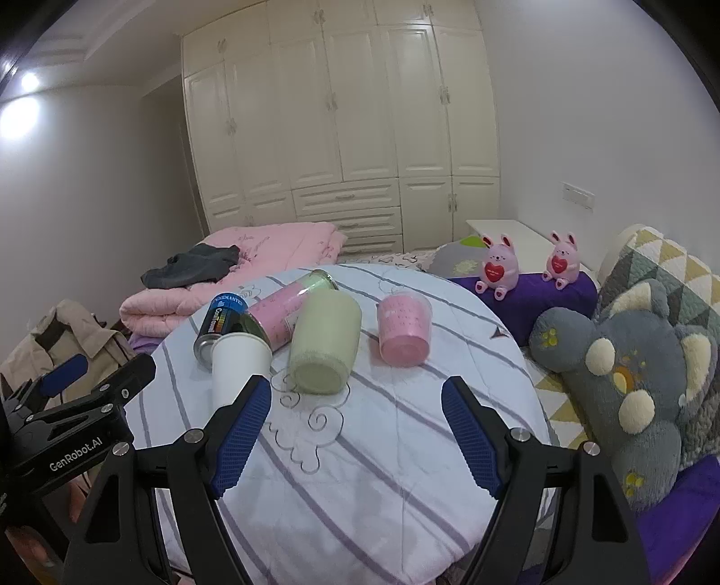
Operator: In terms of distance to the camera, which is greater: the pale green cup at <324, 346> or the can at <221, 326>? Format: JSON
Robot: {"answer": "can"}
Operator: Need to know the nearer one: the pink cup at <402, 333> or the surface at <448, 234>. Format: JSON
Robot: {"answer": "pink cup at <402, 333>"}
Operator: Could you check if the surface at <304, 372> is closer to the camera than 19cm? Format: JSON
Robot: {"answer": false}
Operator: Q: distance between the can at <221, 326> and the pale green cup at <324, 346> (cm)? No need to be exact. Format: JSON
Robot: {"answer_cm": 15}
Operator: What's the distance from my viewpoint to the surface at <440, 160> (cm)? No need to be exact. Format: JSON
Robot: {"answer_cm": 173}
Operator: The surface at <543, 203> is less than 50cm from camera, true? Format: JSON
Robot: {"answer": false}
Operator: The surface at <146, 375> — depth (cm)? No need to be exact. Format: JSON
Robot: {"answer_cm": 13}
Operator: i need the depth for the surface at <349, 196>
(Unit: cm) No need to be exact. Format: JSON
Robot: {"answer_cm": 192}
